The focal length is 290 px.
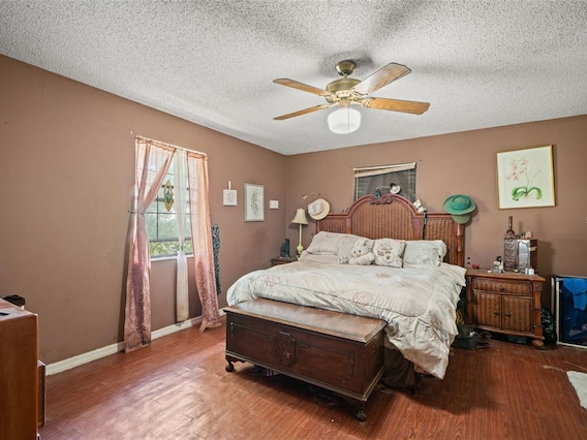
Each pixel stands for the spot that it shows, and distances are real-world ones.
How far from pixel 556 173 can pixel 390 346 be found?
304 centimetres

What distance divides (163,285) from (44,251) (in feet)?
3.94

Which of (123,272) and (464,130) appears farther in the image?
(464,130)

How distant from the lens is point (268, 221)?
497 centimetres

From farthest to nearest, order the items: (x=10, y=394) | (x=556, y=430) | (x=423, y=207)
1. (x=423, y=207)
2. (x=556, y=430)
3. (x=10, y=394)

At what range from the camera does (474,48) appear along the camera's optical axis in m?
2.06

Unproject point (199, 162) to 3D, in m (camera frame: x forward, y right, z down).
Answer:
(3.71, -1.19, -0.73)

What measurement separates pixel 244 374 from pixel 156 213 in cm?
207

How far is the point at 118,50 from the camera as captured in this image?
2108 millimetres

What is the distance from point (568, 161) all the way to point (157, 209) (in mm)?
4824

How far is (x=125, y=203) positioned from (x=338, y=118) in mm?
2271

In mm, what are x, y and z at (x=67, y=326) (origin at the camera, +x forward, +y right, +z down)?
(2539, -1980, 937)

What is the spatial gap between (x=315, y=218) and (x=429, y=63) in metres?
3.01

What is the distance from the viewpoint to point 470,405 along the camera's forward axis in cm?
209

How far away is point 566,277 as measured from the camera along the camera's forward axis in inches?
126

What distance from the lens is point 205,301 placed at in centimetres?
362

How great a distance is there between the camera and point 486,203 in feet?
12.5

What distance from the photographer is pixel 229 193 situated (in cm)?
419

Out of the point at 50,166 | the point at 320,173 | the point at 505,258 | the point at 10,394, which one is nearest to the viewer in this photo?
the point at 10,394

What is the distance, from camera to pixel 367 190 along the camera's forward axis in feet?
15.2

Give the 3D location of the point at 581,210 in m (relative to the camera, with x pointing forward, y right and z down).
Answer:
(3.33, 3.27, -0.11)

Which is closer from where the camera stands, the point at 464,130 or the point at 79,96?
the point at 79,96

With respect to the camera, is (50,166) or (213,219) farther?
(213,219)
